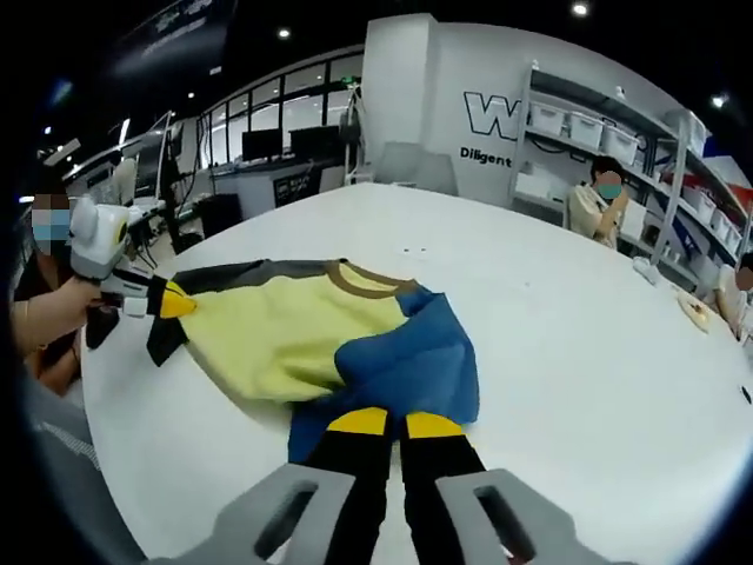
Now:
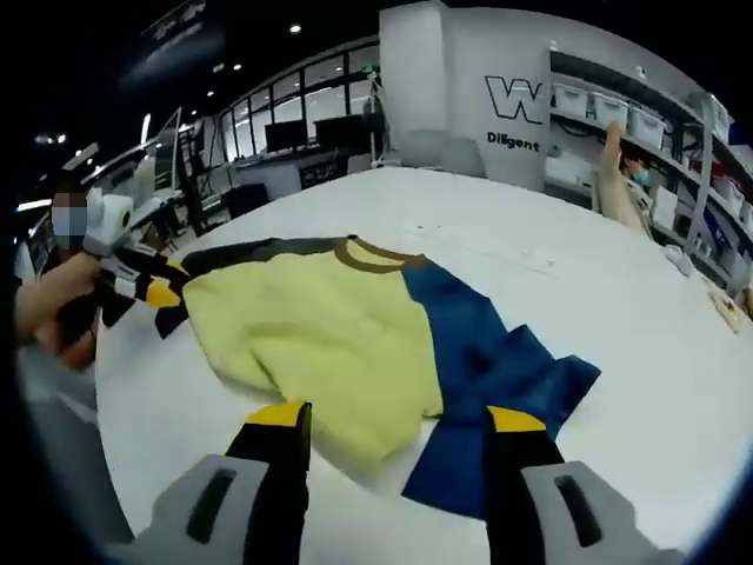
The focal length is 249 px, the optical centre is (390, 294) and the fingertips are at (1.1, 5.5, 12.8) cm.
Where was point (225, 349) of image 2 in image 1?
[234, 375]
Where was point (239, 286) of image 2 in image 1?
[238, 310]
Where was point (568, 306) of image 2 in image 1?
[539, 322]
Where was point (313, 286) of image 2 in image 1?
[311, 310]
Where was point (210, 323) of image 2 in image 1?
[213, 347]
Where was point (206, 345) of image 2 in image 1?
[213, 368]
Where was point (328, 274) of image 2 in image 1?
[325, 299]
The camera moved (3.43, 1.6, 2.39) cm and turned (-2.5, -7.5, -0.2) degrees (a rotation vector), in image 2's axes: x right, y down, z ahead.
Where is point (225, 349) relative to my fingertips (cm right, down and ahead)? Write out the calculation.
In image 1: (234, 375)
Lens distortion: too large to triangulate
Depth by eye ≈ 19.8 cm
Right of the camera ≈ -16.0 cm
Down from the camera ≈ 5.2 cm
From the fingertips = (right, down, depth) − fingertips = (-16.0, 5.2, 19.8) − (1.1, 5.5, 12.8) = (-17.1, -0.3, 7.0) cm
Between the fingers? no
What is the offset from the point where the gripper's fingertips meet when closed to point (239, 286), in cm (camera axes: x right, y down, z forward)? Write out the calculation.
In image 1: (238, 310)
Lens distortion: noticeable, but triangulation still works here
Without the rotation = (238, 310) rotated by (2.5, 7.5, 0.2) degrees = (280, 298)
Disparity in x = 280 − 239 = 41 px
Pixels from centre = 280 − 390 = -110 px
Depth = (focal length × move right − pixels from centre × move ahead) / disparity = (249 × 3.43 − (-110) × 2.39) / 41 = (854.07 − (-262.9)) / 41 = 1116.97 / 41 = 27.2 cm
Right of the camera ≈ -19.0 cm
Down from the camera ≈ -1.1 cm
From the fingertips = (right, down, depth) − fingertips = (-19.0, -1.1, 27.2) − (1.1, 5.5, 12.8) = (-20.1, -6.6, 14.4) cm
Between the fingers? no
